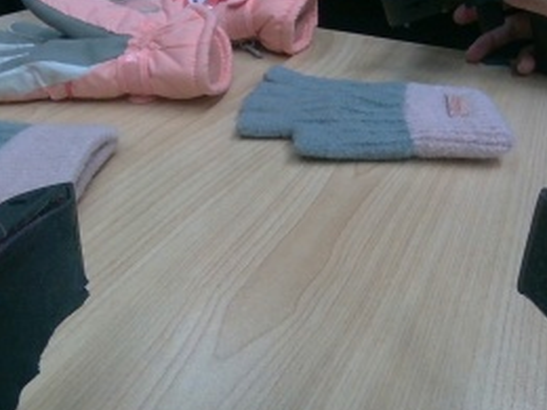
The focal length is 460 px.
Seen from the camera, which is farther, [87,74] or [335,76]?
[335,76]

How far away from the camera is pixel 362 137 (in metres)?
0.259

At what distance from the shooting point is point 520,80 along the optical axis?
1.180ft

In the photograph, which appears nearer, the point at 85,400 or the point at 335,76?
the point at 85,400

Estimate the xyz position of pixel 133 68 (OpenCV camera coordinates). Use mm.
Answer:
(-92, -89, 292)

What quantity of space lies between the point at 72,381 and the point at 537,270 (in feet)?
0.440

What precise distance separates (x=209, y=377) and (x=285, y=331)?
1.21 inches

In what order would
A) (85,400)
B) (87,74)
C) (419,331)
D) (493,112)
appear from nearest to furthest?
(85,400) < (419,331) < (493,112) < (87,74)

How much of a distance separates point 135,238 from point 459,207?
0.152 metres

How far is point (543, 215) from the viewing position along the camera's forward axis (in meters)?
0.089

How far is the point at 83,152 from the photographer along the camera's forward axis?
22.6cm

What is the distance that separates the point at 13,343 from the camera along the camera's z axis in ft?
0.225

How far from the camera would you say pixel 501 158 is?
261mm

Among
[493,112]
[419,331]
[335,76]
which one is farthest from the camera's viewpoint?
[335,76]

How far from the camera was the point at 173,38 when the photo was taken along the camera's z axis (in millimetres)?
295

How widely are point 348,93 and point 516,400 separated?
21.0 centimetres

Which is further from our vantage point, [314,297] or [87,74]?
[87,74]

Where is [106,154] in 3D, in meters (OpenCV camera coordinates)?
(-0.091, -0.027, 0.244)

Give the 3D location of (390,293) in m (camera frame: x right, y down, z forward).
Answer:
(0.044, 0.034, 0.177)

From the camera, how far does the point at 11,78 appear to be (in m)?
0.296

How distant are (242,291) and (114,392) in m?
0.057

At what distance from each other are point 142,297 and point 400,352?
9.5cm

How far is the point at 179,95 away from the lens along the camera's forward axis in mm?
299
